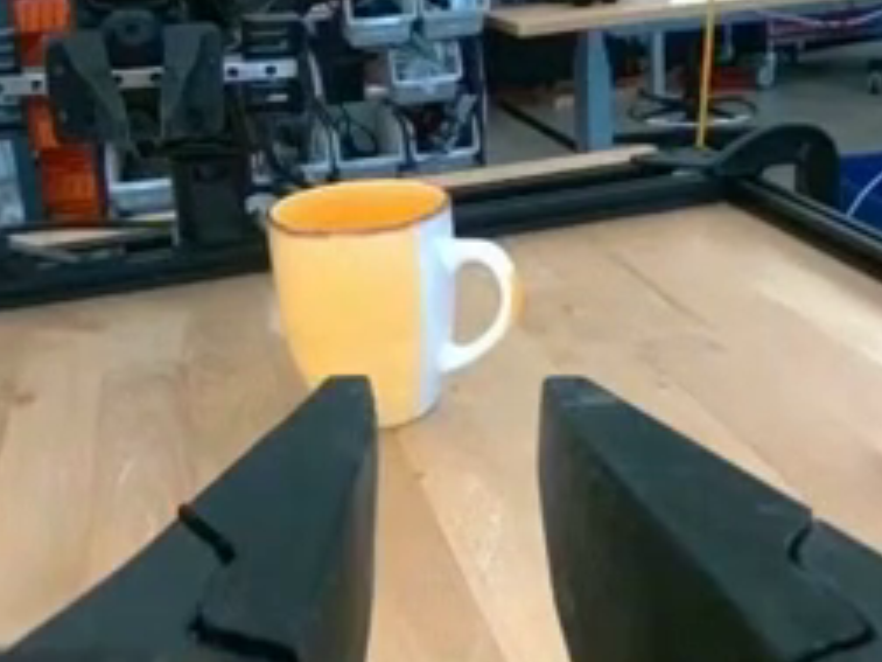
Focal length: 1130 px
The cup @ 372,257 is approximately 5 inches in width.
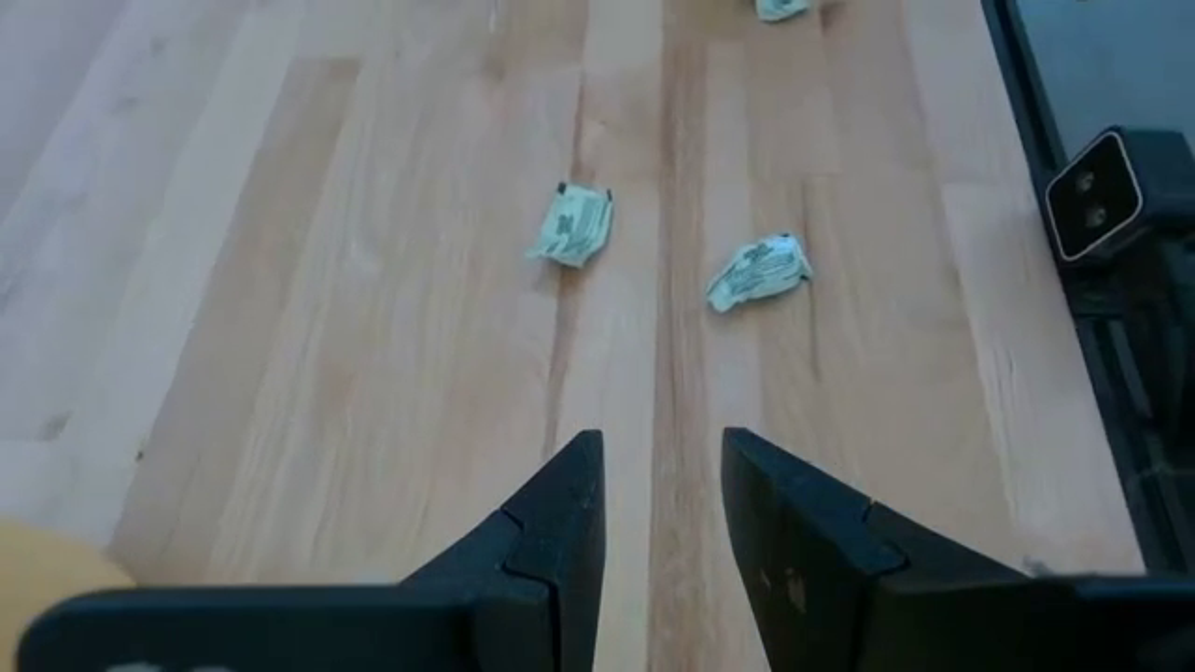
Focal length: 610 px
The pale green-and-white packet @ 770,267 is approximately 1 inch in width.
